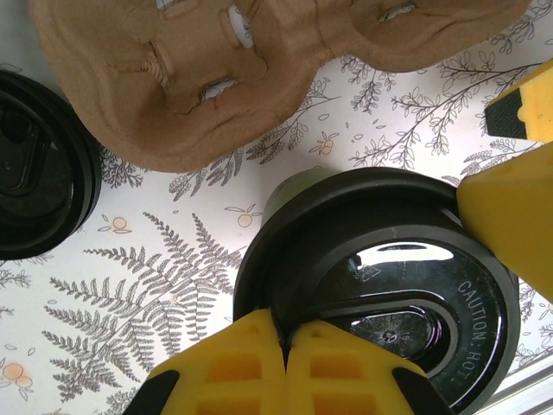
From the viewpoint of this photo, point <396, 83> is 19.0 centimeters away.
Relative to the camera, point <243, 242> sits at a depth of 20.7 centimeters.
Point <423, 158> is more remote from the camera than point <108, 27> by 4.7 centimeters.
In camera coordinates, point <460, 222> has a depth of 9.5 centimeters.
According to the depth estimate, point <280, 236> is 9.4 centimeters from the camera.
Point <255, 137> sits 14.5 centimeters from the camera.
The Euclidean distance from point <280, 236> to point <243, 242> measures 11.6 centimeters.
